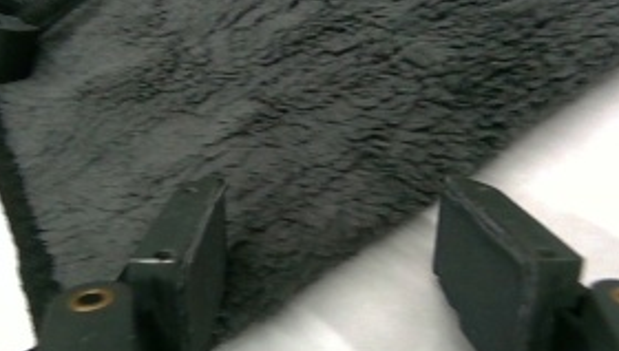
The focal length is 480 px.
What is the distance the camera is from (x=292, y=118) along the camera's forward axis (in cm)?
14.6

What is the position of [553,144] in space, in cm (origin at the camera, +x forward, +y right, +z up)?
(12.7, 6.3, 0.8)

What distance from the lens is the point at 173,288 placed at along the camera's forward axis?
0.070m

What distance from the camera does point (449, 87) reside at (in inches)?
4.99

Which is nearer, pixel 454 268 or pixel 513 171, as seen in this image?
pixel 454 268

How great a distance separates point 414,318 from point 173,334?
0.196ft

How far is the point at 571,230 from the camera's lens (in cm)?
11.6

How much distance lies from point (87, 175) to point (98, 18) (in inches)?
2.96

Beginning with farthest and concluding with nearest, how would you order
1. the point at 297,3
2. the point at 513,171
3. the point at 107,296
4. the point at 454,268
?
1. the point at 297,3
2. the point at 513,171
3. the point at 454,268
4. the point at 107,296

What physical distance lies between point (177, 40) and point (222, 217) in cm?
10.2

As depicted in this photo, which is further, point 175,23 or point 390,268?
point 175,23

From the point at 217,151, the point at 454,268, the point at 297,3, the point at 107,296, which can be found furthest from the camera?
the point at 297,3

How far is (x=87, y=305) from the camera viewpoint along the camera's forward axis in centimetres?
6.9

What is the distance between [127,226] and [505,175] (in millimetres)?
100

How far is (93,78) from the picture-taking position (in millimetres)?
174

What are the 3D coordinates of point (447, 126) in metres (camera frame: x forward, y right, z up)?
(0.118, 0.033, 0.012)

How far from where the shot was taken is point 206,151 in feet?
0.482

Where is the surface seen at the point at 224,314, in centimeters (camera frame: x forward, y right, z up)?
(10.4, -1.9, -3.1)

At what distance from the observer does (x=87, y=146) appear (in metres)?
0.161

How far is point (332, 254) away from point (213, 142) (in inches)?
2.33

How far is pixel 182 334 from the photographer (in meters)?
0.072

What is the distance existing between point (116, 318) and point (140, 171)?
0.302 feet

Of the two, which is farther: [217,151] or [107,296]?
[217,151]
